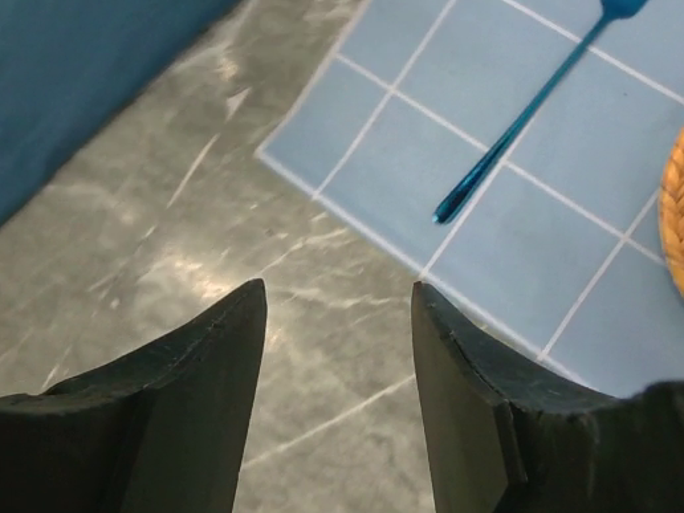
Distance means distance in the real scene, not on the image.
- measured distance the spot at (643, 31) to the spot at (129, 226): 13.7 inches
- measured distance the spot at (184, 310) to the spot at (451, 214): 7.4 inches
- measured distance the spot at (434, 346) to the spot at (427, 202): 8.6 inches
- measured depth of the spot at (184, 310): 13.9 inches
